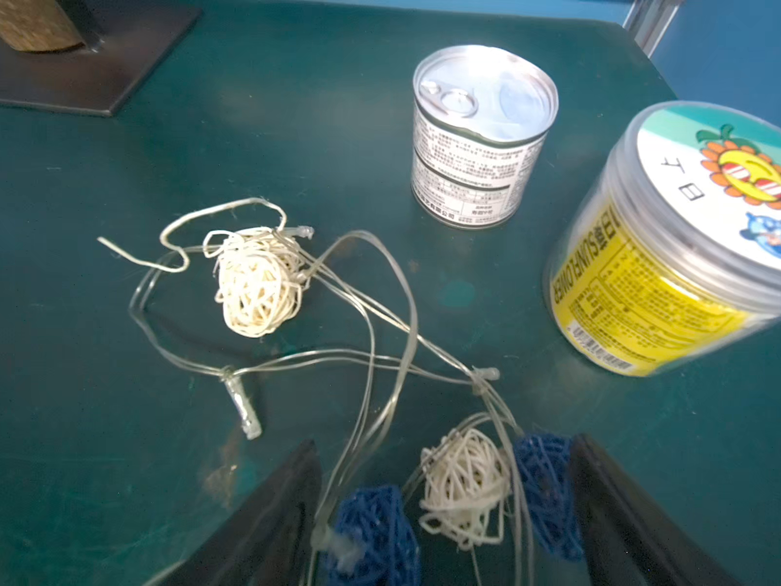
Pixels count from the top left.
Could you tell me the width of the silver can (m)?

approximately 0.068 meters

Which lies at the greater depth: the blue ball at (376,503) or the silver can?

the silver can

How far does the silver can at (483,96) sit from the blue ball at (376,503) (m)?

approximately 0.183 meters

